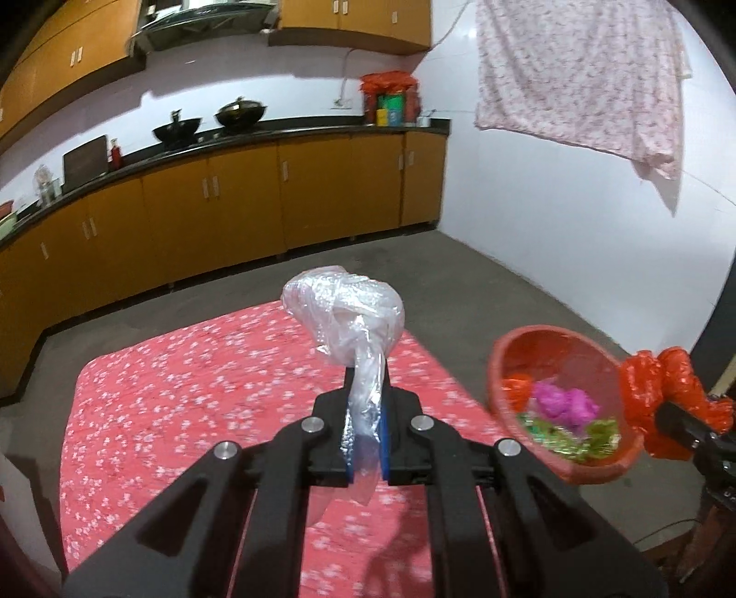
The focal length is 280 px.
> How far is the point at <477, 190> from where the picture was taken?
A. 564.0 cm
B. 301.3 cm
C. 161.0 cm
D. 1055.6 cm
C.
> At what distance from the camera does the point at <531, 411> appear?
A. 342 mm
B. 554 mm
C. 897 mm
A.
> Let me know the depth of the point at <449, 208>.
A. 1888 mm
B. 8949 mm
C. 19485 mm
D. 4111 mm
A.
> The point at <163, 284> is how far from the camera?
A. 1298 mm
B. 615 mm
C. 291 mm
A.
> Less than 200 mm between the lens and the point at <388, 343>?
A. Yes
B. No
A.
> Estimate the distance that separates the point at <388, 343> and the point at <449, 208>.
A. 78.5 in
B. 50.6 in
A.
